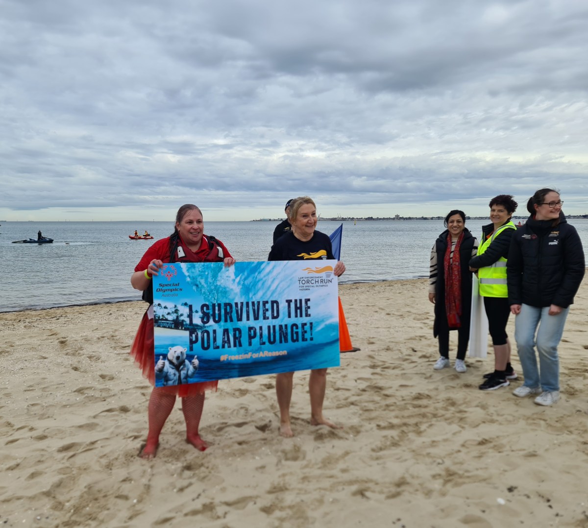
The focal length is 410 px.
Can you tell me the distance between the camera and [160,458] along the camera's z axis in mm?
3430

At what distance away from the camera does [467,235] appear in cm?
548

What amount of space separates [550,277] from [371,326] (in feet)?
14.4

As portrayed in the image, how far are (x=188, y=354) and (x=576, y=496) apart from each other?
2.95m

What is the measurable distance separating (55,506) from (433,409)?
3443 millimetres

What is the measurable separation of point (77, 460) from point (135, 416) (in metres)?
0.89

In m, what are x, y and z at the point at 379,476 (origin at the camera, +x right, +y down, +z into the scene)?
(0.65, 1.60, 3.12)

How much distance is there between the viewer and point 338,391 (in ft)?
16.2

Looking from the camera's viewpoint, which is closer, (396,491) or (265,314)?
(396,491)

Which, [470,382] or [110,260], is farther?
[110,260]

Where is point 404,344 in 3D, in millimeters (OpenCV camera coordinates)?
(1855, 1345, 6961)

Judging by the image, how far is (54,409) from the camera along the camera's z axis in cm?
452

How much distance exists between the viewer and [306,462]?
132 inches

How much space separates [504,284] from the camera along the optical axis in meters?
4.75

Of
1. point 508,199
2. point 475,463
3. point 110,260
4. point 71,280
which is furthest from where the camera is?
point 110,260

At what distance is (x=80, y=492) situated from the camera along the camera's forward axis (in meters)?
3.00

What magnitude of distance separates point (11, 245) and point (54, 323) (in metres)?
57.4

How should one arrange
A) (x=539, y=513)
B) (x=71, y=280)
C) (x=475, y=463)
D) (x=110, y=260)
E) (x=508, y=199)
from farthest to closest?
(x=110, y=260) > (x=71, y=280) > (x=508, y=199) > (x=475, y=463) > (x=539, y=513)

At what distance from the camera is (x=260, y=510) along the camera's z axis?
9.11 feet

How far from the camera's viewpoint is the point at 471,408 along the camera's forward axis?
432 cm

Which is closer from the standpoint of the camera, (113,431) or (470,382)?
(113,431)

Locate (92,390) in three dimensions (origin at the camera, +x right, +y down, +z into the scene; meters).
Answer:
(-2.47, 1.55, 5.09)

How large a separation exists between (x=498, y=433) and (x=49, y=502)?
12.0ft
